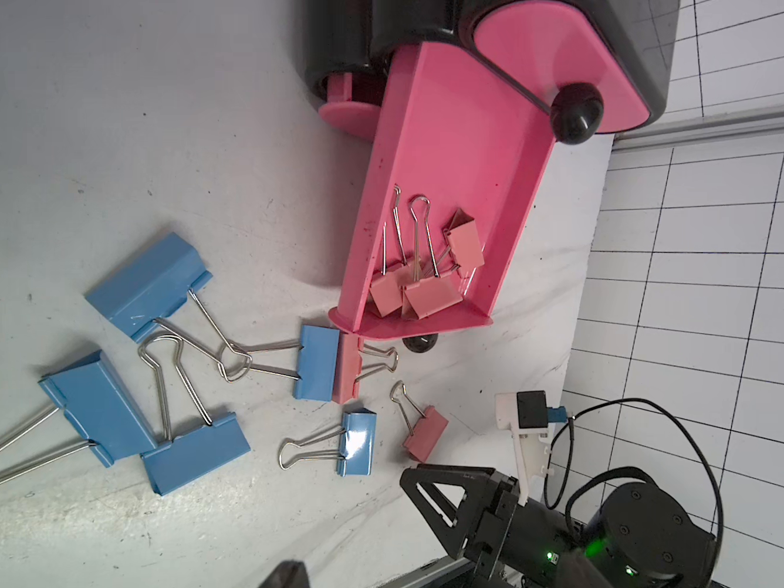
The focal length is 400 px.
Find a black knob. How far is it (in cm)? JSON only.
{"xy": [576, 107], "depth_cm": 22.5}
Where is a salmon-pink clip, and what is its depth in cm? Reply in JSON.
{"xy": [428, 429], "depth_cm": 42.4}
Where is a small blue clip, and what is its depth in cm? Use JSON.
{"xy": [142, 295], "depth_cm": 19.7}
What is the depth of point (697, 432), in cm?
69.1
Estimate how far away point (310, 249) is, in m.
0.29
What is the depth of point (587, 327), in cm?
83.2
